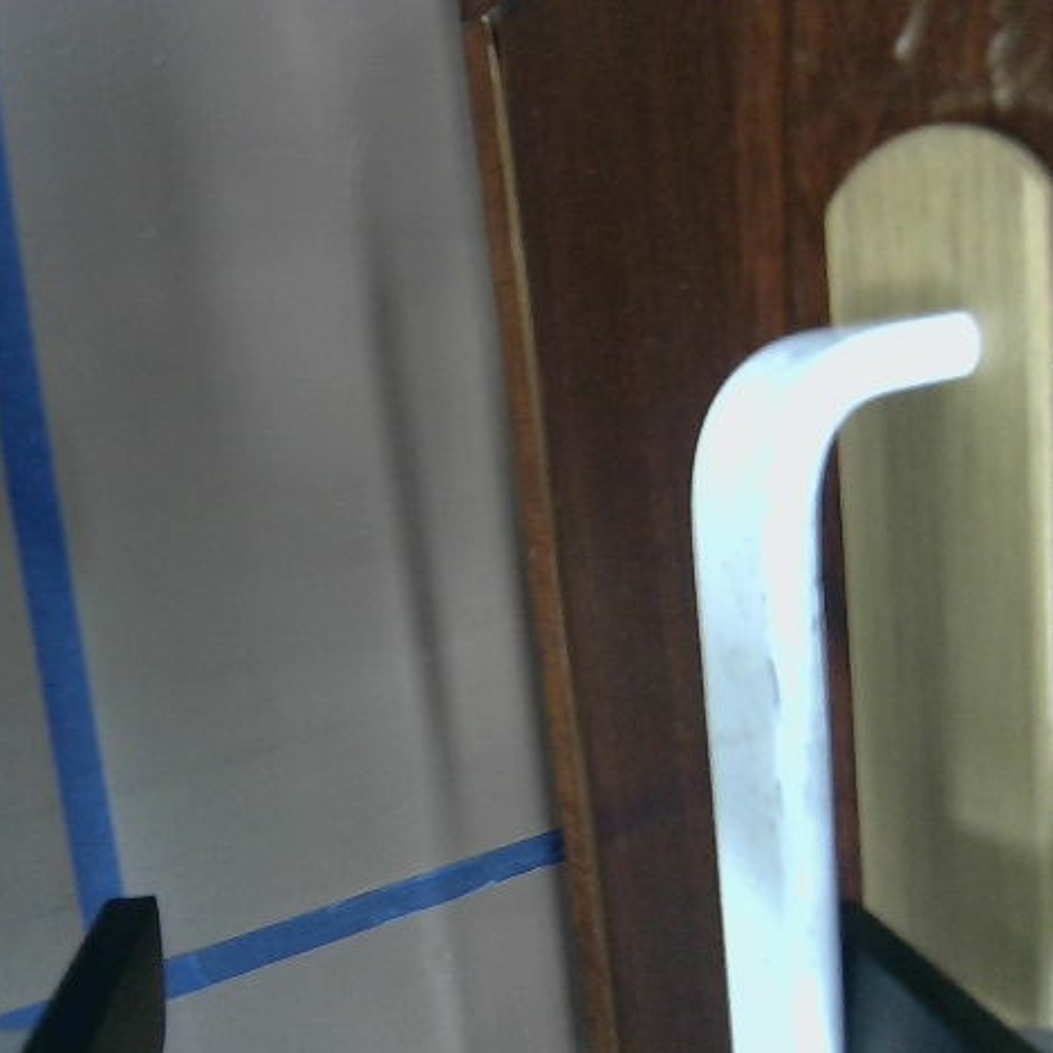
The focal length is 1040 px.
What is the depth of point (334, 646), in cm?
26.0
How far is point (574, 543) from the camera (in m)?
0.258
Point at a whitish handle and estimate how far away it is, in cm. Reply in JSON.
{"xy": [767, 671], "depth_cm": 12.6}
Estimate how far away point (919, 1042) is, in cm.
11.2
